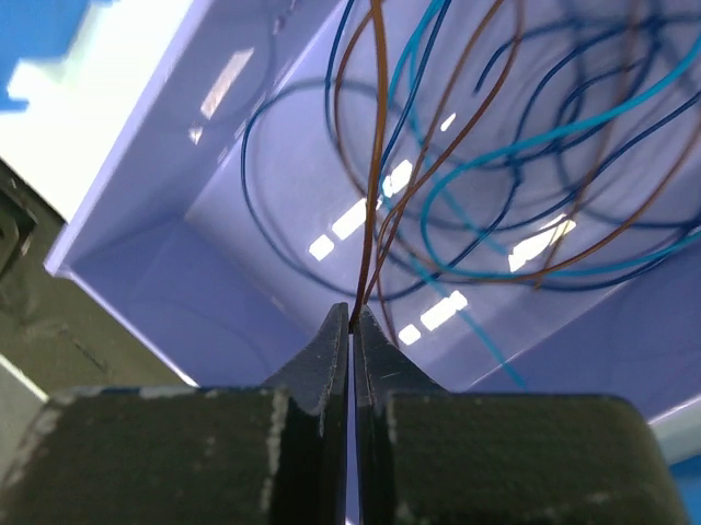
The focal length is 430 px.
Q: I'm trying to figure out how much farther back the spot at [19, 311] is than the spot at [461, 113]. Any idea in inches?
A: 3.9 inches.
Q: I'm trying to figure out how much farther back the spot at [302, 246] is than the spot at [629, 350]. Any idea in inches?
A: 2.3 inches.
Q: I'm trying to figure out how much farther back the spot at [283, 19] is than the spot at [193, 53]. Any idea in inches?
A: 1.1 inches.
